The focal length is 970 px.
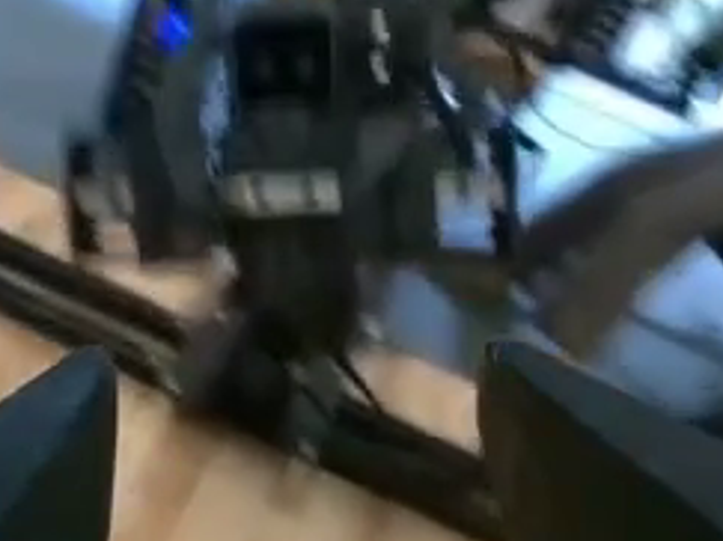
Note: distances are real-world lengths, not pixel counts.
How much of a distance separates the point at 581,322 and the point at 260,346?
199.2 centimetres

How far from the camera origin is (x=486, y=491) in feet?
2.38

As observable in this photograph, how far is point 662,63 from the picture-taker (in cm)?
242.5

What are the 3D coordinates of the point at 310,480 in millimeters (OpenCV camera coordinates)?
(-39, 150, 702)

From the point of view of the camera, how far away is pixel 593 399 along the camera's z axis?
9.2 centimetres

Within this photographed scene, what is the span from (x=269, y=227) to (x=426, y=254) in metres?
0.06

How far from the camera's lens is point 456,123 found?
374 mm

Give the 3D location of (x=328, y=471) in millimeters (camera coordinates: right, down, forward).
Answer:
(-27, 146, 718)

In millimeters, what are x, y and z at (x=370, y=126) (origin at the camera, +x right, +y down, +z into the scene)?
(2, -58, 388)

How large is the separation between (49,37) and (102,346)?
8.815ft

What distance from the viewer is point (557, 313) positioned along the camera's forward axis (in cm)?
263.5

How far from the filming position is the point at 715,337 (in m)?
2.91

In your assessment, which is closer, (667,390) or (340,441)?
(340,441)

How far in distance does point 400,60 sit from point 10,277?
0.42m

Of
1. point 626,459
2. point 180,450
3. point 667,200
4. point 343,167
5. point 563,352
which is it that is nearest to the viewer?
point 626,459

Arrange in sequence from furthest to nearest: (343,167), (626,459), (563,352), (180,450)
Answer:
(563,352) → (180,450) → (343,167) → (626,459)

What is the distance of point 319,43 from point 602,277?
7.322ft

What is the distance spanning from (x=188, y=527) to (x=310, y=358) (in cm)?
14.8

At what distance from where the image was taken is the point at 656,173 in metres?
2.55

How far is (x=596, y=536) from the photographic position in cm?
8.5

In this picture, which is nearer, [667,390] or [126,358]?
[126,358]

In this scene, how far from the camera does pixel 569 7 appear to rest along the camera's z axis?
7.355 feet

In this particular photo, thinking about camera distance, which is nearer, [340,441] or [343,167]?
[343,167]
